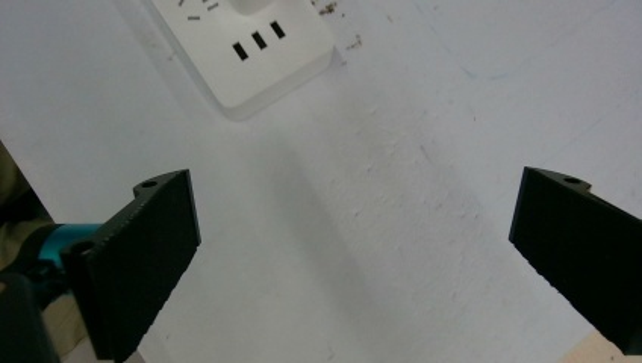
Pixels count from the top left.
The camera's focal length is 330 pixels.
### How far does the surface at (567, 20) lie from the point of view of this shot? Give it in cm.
About 26.7 centimeters.

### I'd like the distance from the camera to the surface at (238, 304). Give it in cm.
About 22.0 centimeters.

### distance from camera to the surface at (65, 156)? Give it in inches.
About 8.6 inches.

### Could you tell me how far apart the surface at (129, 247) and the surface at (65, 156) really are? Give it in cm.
About 20.2 centimeters.

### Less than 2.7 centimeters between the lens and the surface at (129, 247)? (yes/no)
No.

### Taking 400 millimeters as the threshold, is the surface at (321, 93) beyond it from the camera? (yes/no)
No.

